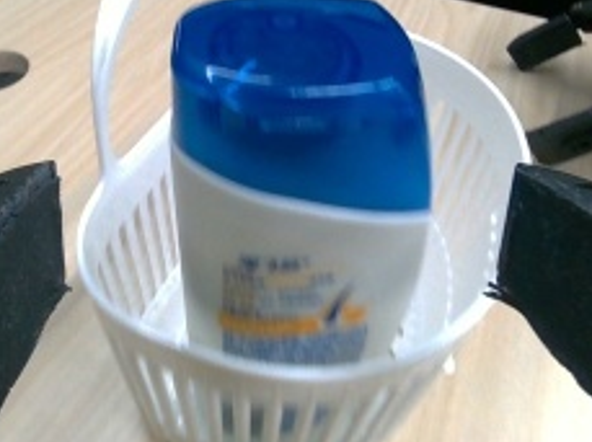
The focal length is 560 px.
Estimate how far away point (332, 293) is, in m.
0.122
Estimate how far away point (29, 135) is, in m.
0.330
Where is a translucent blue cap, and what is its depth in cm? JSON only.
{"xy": [298, 117], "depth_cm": 8.9}
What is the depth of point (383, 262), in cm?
11.9
